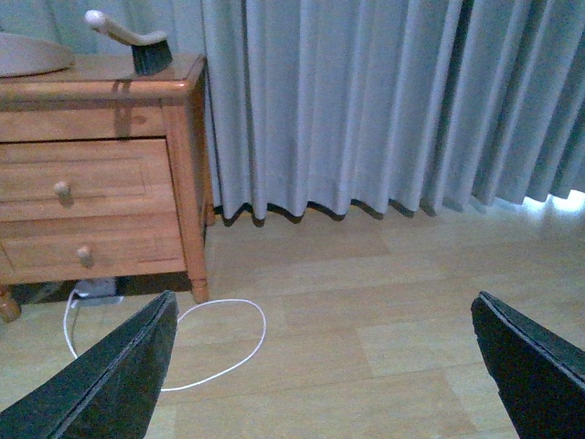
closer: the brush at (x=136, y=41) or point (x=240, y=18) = the brush at (x=136, y=41)
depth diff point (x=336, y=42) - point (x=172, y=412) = 24 centimetres
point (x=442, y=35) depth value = 89 centimetres
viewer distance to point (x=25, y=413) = 6 centimetres
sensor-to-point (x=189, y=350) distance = 76 centimetres
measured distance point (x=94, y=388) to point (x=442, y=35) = 105 centimetres
